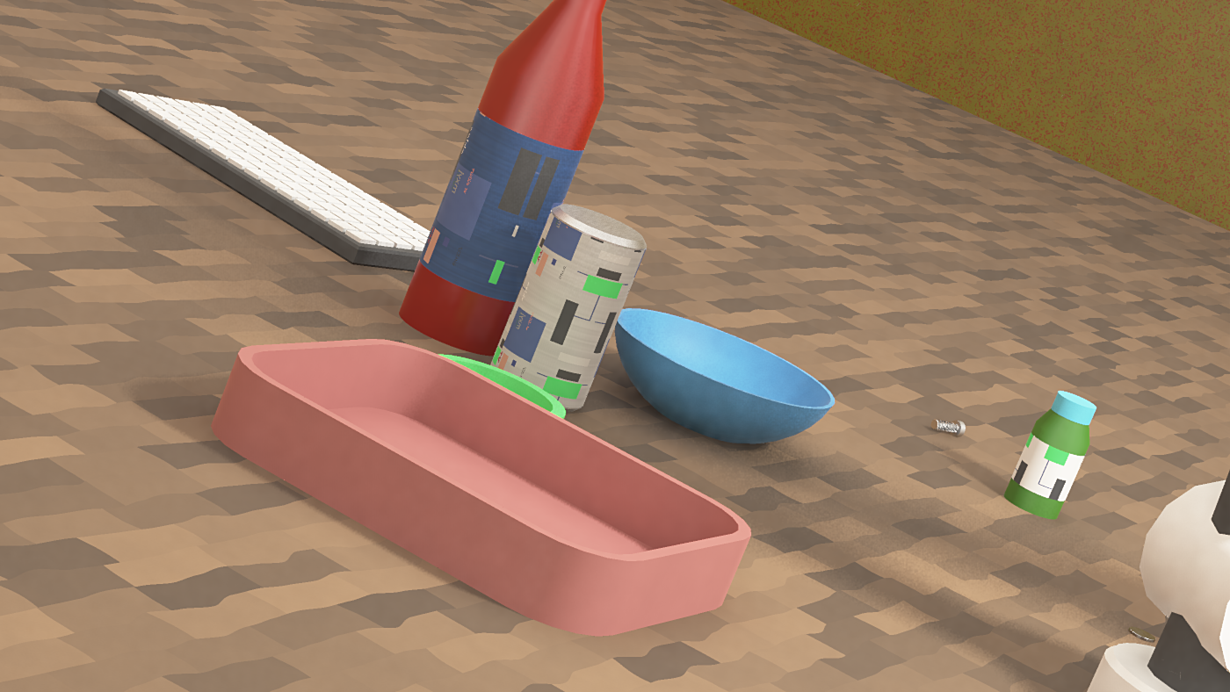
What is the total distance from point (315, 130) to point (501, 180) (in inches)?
22.49

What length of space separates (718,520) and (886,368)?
2.643 feet

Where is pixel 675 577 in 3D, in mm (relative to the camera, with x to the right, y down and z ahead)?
(32, 123, 1671)

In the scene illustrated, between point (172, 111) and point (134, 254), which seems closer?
point (134, 254)

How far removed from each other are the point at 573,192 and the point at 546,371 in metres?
0.777

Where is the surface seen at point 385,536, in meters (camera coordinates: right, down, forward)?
(-0.120, 0.100, 1.640)

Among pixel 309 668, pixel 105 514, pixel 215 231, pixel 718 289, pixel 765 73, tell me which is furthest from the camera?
pixel 765 73

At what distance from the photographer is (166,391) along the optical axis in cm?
173.9

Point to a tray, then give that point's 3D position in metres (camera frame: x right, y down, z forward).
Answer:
[495,465], at (-0.070, 0.070, 1.838)

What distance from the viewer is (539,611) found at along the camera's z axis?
5.266ft

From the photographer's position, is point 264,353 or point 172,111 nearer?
point 264,353

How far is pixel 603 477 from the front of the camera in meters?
1.813

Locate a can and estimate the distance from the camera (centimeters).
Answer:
(570, 302), 199.8 centimeters

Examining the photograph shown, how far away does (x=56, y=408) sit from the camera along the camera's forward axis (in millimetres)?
1635

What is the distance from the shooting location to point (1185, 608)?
5.933 feet

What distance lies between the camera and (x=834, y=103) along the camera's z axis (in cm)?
406.8

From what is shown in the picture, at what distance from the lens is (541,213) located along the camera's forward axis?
6.789 ft

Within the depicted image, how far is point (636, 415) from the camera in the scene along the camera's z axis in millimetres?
2094

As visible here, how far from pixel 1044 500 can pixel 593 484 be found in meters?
0.553
